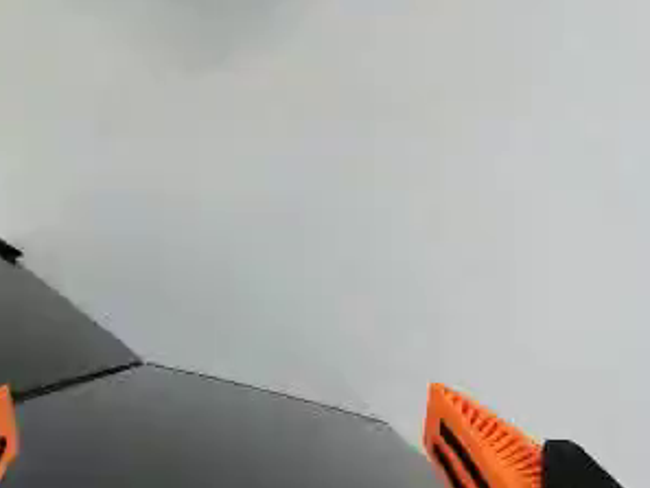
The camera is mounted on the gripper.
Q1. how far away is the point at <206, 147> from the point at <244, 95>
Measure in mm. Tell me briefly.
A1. Just about 130 mm.

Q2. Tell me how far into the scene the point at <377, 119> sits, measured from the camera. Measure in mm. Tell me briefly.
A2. I'd say 1085 mm.

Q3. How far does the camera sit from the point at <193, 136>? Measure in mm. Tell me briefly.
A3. I'd say 1045 mm.

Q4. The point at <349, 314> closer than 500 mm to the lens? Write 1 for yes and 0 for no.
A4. 0

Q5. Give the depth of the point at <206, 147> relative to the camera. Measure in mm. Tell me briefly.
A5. Close to 1044 mm.

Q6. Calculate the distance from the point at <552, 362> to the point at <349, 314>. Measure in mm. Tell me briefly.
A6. Estimated: 374 mm.

